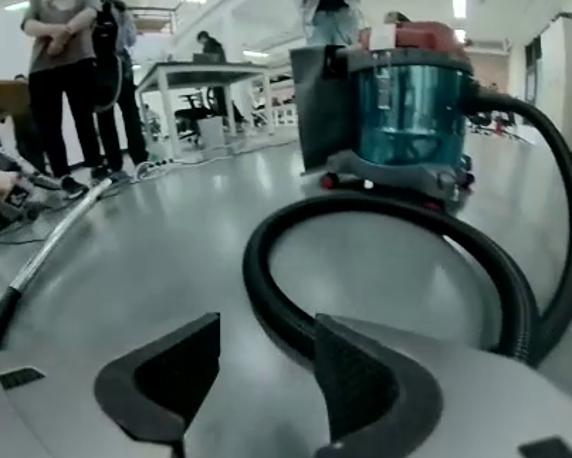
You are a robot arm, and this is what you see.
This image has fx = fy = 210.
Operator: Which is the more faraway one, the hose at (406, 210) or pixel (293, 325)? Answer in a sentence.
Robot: In terms of distance to the camera, between the hose at (406, 210) and pixel (293, 325) the larger belongs to the hose at (406, 210).
